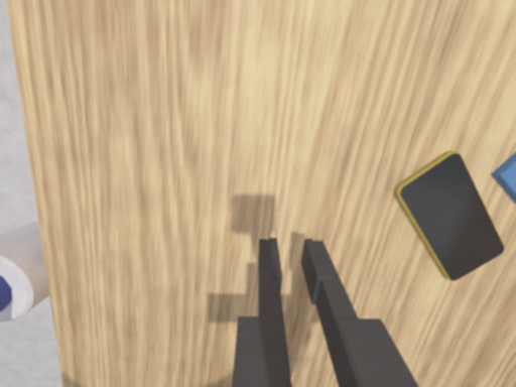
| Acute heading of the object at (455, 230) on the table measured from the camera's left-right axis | 52° |
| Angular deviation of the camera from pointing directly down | 15° |
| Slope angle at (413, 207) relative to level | 2° |
